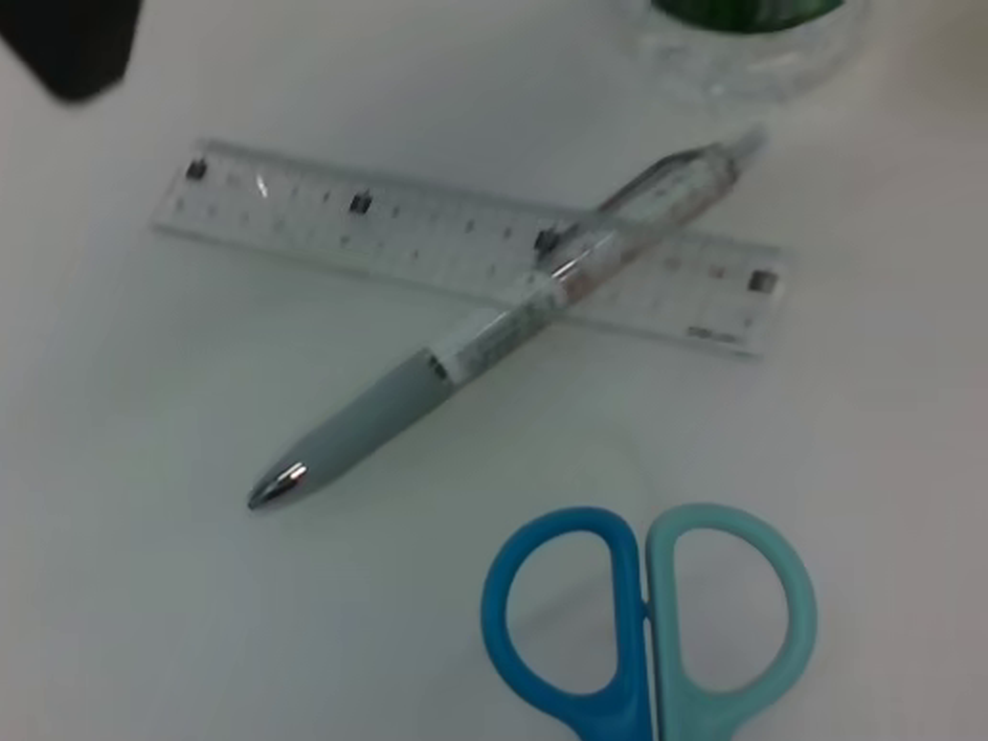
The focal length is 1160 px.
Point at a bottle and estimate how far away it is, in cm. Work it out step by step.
Location: (713, 48)
Endpoints: (634, 51), (853, 51)
Span in the image = 853 - 634 = 219 px
True span: about 5.1 cm
Distance = focal length * true span / span in the image = 1160 * 5.1 / 219 = 27.0 cm
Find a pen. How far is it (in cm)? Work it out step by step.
Location: (581, 257)
Endpoints: (249, 497), (731, 142)
Span in the image = sqrt((731 - 249)^2 + (497 - 142)^2) = 599 px
True span: about 14.4 cm
Distance = focal length * true span / span in the image = 1160 * 14.4 / 599 = 27.9 cm
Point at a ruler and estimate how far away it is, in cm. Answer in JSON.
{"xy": [709, 291], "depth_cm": 27.1}
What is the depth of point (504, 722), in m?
0.250
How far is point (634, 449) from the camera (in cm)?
26.3
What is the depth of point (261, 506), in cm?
27.4
